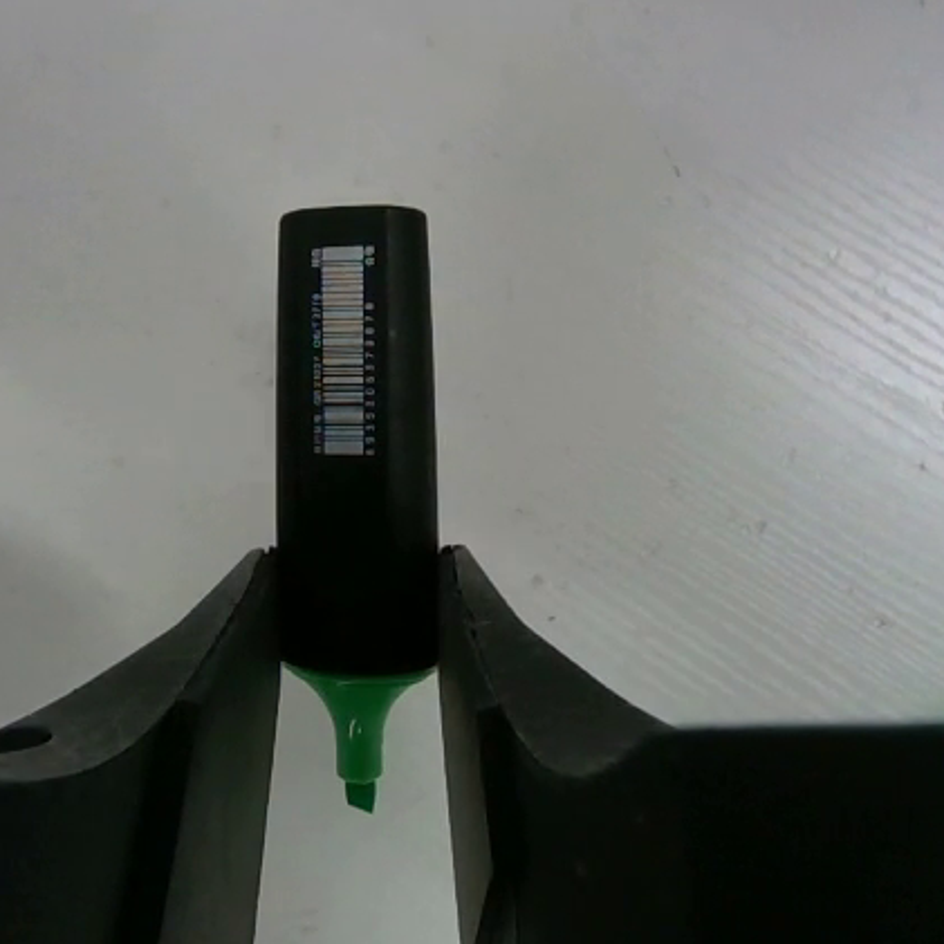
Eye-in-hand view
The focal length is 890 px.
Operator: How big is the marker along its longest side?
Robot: My estimate is 10.1 centimetres.
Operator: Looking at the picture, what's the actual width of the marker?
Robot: Approximately 2.5 centimetres.
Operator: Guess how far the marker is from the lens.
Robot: Looks like 13.8 centimetres.
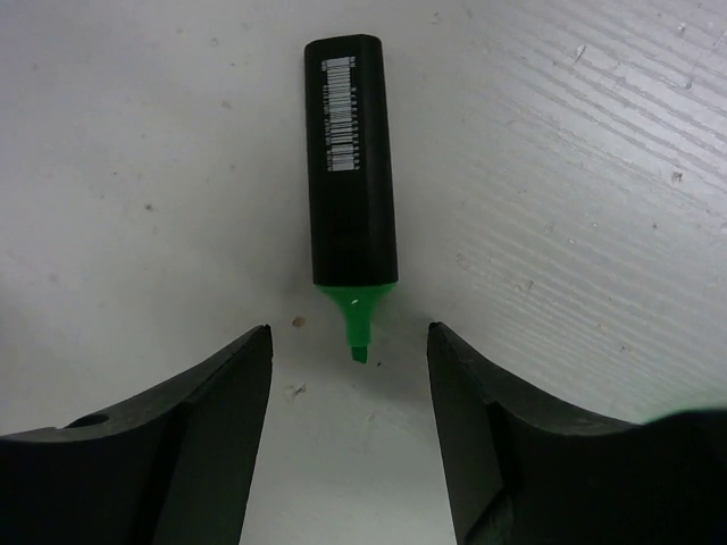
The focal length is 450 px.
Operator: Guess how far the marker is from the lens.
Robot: Looks like 13.0 centimetres.
